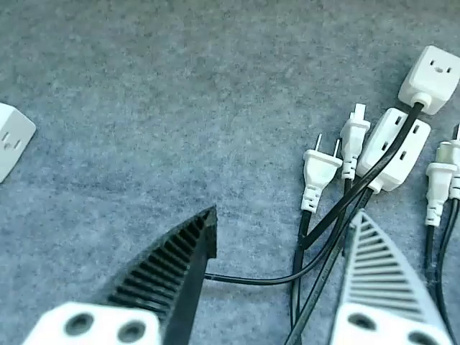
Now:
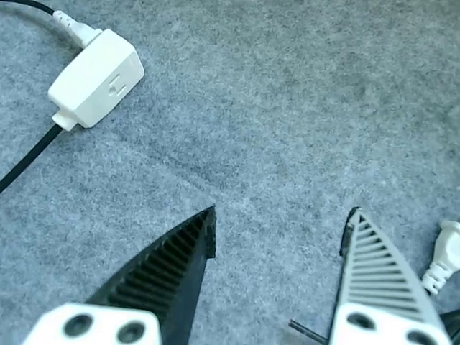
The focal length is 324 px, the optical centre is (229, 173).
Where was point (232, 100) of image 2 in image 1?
[113, 123]
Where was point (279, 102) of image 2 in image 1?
[152, 112]
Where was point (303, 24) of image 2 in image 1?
[156, 50]
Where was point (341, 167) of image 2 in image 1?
[214, 143]
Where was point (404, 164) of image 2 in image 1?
[263, 124]
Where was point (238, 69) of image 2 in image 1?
[112, 99]
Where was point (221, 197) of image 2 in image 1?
[123, 199]
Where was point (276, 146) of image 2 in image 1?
[158, 146]
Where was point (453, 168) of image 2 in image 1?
[302, 114]
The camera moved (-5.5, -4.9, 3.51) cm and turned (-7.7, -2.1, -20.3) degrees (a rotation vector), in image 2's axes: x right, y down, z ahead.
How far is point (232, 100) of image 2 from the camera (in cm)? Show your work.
In image 1: (113, 123)
Lens distortion: small
Corrected for the turn = (113, 123) rotated by (7.7, 2.1, 20.3) degrees = (155, 42)
Shift in x = 155 - 232 = -77 px
Pixels from centre = 155 - 229 = -74 px
Depth = (focal length * move right - pixels from centre * move ahead) / shift = (324 * (-5.5) - (-74) * 3.51) / (-77) = (-1782 - (-259.74)) / (-77) = -1522.26 / (-77) = 19.8 cm
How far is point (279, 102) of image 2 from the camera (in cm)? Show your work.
In image 1: (152, 112)
Lens distortion: small
Corrected for the turn = (152, 112) rotated by (7.7, 2.1, 20.3) degrees = (196, 45)
Shift in x = 196 - 279 = -83 px
Pixels from centre = 196 - 229 = -33 px
Depth = (focal length * move right - pixels from centre * move ahead) / shift = (324 * (-5.5) - (-33) * 3.51) / (-83) = (-1782 - (-115.83)) / (-83) = -1666.17 / (-83) = 20.1 cm
